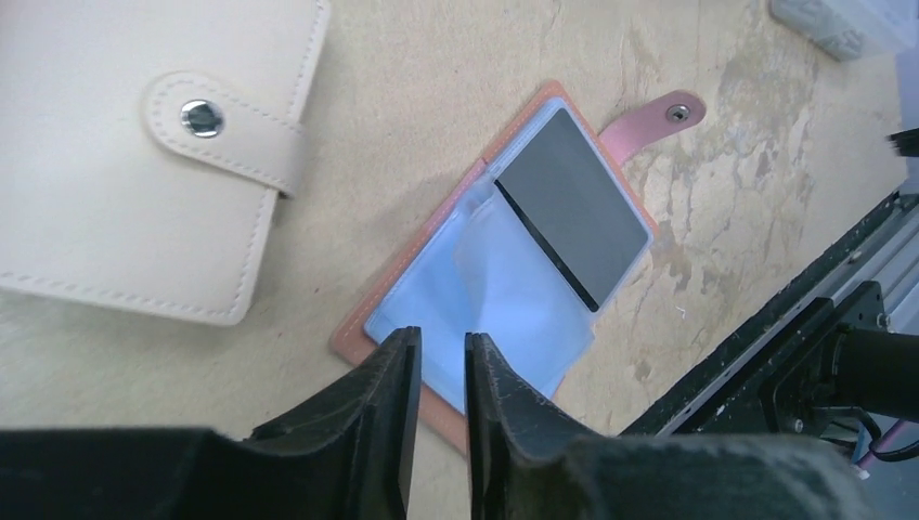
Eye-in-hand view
If the image were displayed upside down on a monitor, which of the grey credit card near (x=572, y=206) or the beige wallet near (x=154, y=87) would a viewer see further down the screen?
=> The beige wallet
For someone standing behind the camera and facing the same way, is the grey credit card near (x=572, y=206) to their right or left of the beige wallet?
=> Right
If this photo were rotated 180 degrees, which side would the beige wallet be on, left or right?
=> Right
To close the horizontal gap between the grey credit card near (x=572, y=206) and the gripper by moving only the grey credit card near (x=572, y=206), should it be shifted left or right?
=> Left
If this scene were split into depth-ordered layers for compositing, would the layer for the beige wallet sit above the layer for the grey credit card near (x=572, y=206)?
=> Yes
Suppose the image is a map with north at the top. Is the grey credit card near (x=572, y=206) north of the beige wallet?
=> No
